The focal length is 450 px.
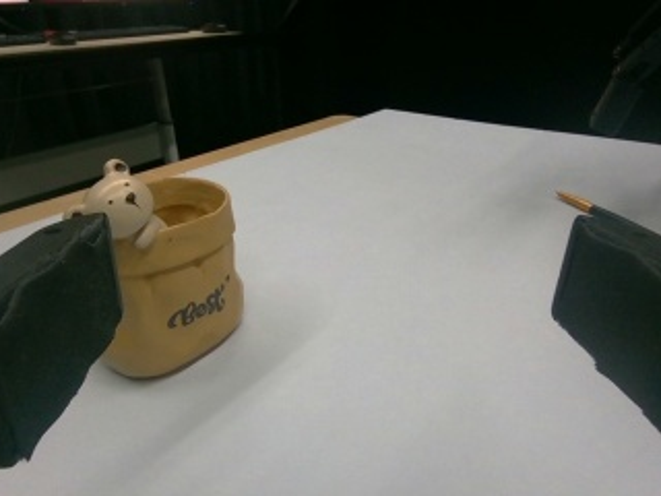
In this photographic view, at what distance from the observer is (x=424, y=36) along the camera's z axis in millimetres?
1231

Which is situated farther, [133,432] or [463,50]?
[463,50]

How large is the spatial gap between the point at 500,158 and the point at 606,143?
15.8 cm

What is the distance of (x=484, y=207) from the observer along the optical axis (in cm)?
40.3

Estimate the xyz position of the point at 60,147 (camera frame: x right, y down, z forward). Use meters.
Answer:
(-1.022, -0.380, 1.636)

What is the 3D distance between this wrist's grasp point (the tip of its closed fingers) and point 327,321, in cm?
15.5

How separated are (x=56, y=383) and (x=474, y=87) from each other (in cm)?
124.5

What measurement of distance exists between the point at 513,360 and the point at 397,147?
39.0 centimetres

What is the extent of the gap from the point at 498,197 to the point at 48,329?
413 mm

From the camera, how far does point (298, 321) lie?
26.1 cm

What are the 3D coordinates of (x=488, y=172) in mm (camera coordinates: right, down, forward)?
(167, -80, 486)

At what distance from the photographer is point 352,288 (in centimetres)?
29.1

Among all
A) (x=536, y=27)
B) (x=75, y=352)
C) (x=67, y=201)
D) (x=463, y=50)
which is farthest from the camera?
(x=463, y=50)

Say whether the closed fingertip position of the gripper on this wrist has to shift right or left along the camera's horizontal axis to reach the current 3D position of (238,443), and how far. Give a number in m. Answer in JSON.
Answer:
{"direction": "left", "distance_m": 0.043}

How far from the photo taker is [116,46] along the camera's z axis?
116.1 centimetres

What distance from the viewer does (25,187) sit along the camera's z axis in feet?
5.175

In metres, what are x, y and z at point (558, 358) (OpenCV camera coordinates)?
(0.116, 0.056, 0.234)

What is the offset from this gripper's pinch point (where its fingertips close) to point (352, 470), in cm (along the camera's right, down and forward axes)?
(0.5, 8.6, 6.5)

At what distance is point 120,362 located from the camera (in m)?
0.210

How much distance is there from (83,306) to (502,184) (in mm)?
439

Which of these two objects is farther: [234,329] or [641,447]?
[234,329]

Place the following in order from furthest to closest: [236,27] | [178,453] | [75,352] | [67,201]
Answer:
[236,27] → [67,201] → [178,453] → [75,352]

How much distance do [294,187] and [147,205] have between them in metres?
0.277

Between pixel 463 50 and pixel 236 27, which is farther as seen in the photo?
pixel 236 27

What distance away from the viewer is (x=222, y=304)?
0.228 meters

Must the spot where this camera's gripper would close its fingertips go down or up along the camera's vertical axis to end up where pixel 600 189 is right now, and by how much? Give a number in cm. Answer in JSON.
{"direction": "up", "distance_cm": 5.8}

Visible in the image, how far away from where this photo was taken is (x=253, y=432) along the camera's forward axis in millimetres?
192
